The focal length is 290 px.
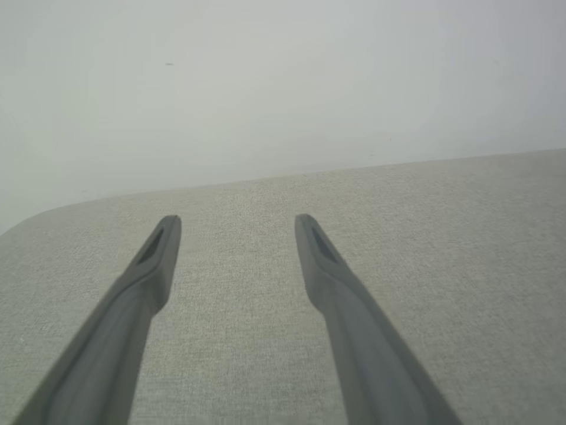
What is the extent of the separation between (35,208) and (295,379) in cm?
76.0

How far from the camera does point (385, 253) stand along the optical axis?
0.876ft

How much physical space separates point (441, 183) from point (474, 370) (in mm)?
241

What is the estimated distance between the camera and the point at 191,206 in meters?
0.371

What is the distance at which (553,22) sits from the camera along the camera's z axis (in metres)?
0.525

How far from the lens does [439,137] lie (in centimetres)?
62.5

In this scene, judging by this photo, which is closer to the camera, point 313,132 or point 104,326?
point 104,326

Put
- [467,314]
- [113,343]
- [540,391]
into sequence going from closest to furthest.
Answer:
[113,343], [540,391], [467,314]

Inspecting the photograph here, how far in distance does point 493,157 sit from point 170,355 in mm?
480

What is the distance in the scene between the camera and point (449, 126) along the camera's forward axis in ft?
2.017

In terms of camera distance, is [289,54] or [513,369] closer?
[513,369]

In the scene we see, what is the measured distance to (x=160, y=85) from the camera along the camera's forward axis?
0.507 meters

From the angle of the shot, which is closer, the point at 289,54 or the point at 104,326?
the point at 104,326

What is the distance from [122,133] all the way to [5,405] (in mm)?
500

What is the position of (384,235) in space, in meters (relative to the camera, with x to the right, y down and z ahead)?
(0.097, 0.022, 0.288)

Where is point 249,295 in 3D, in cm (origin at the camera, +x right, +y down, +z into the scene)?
(-2.7, 6.8, 23.6)

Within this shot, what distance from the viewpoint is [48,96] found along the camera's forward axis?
49.2 centimetres

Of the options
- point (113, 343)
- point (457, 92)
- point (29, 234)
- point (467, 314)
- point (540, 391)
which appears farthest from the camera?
point (457, 92)

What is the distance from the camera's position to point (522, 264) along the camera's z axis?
24.7cm

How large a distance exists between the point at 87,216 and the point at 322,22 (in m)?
0.489

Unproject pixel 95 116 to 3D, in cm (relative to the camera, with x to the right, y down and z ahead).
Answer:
(-37.3, -19.2, 52.3)

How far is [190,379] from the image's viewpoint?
0.598ft

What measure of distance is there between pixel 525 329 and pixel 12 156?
2.797 feet
